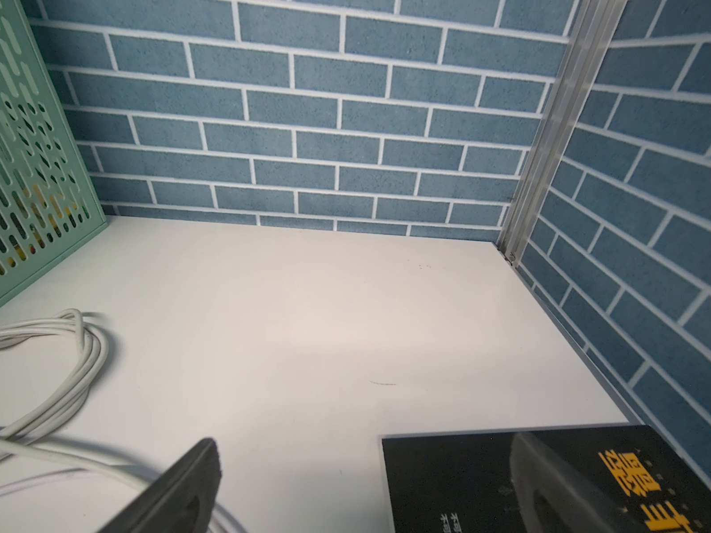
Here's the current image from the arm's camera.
camera depth of pixel (258, 191) (cm): 47.9
nearest to cam (pixel (554, 483)|pixel (147, 265)): pixel (554, 483)
pixel (549, 87) z-depth (cm): 42.0
